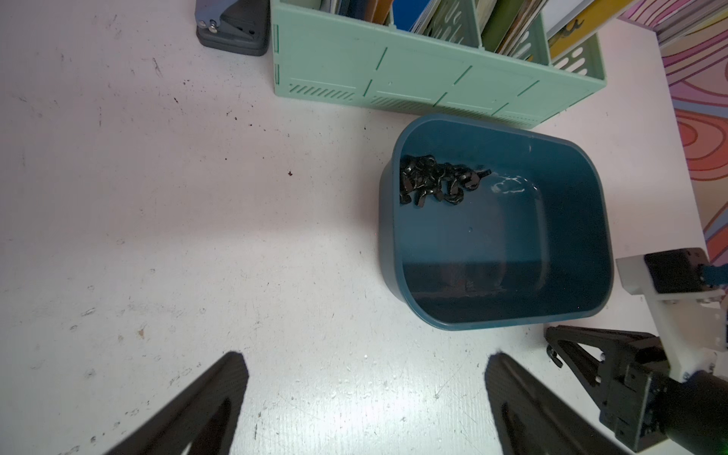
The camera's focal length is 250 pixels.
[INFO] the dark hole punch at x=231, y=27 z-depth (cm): 22
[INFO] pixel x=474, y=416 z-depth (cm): 26
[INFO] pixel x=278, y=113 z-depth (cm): 24
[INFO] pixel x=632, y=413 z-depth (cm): 21
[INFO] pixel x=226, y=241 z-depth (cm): 21
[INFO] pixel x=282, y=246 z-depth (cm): 22
